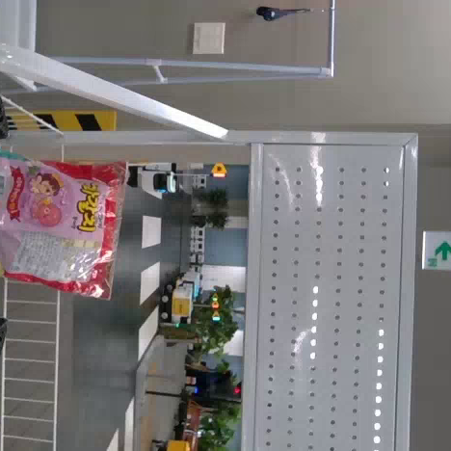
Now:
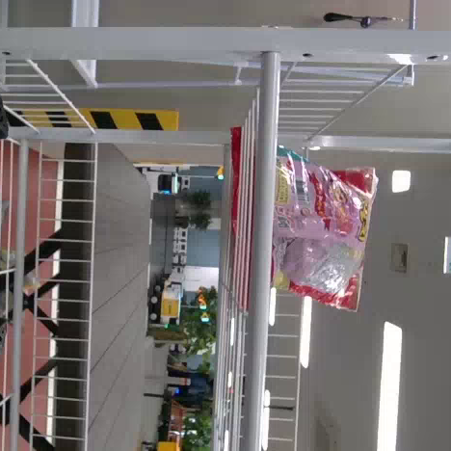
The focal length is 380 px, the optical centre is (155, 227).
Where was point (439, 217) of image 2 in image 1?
out of view
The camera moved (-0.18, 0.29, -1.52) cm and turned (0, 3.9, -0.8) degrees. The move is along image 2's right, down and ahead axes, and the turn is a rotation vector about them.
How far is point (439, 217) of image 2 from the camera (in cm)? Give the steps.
Same point in image 1: out of view, so can't triangulate
Depth by eye: about 217.2 cm
